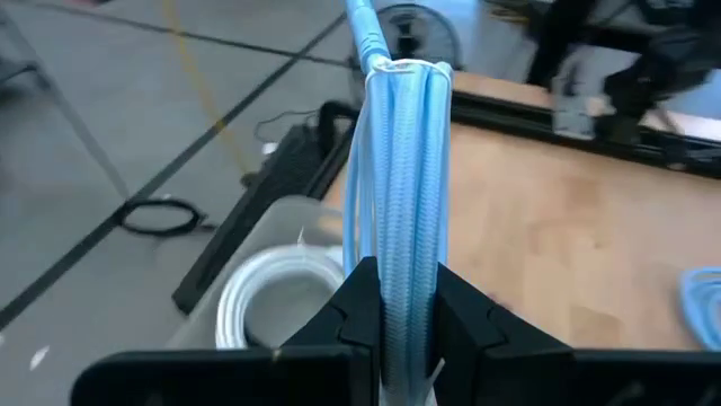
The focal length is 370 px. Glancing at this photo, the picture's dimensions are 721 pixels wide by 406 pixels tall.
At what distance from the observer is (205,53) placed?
268.1 centimetres

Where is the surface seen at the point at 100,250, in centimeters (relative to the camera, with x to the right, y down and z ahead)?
(-104.7, 17.5, 143.9)

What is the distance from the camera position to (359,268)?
0.096 metres

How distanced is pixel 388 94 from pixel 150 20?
150.68 inches

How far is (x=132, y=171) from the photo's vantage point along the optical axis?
1.766 metres

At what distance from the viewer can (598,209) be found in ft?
1.525

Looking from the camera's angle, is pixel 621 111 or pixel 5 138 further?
pixel 5 138

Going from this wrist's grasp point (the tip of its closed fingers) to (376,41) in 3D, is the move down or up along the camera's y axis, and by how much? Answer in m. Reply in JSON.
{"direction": "up", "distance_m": 0.070}

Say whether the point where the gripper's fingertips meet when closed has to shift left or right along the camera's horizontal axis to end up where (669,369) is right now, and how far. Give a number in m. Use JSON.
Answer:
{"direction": "right", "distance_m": 0.020}

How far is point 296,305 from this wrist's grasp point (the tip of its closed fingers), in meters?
0.251

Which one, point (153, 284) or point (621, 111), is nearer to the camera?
point (621, 111)

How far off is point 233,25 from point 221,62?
0.690 m

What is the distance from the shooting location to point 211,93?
7.551 feet

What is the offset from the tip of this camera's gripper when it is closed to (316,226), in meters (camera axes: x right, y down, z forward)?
(-0.059, 0.001, 0.266)

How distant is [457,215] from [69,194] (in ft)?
6.220

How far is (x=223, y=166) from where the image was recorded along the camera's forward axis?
180.5 centimetres

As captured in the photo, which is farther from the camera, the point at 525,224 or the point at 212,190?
the point at 212,190

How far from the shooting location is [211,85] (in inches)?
93.28

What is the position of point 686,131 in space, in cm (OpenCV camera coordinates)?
(49.8, -11.6, 55.6)

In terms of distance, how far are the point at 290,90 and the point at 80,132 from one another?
46.72 inches

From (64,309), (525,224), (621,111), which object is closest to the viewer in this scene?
(525,224)

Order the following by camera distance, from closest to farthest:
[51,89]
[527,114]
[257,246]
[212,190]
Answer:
[257,246] < [527,114] < [212,190] < [51,89]

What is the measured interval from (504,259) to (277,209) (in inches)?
9.97

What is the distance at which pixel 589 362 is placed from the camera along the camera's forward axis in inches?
1.39

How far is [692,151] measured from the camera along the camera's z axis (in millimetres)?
515

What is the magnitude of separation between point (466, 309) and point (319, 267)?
264 millimetres

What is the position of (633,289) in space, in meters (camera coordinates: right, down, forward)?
(0.287, 0.088, 0.384)
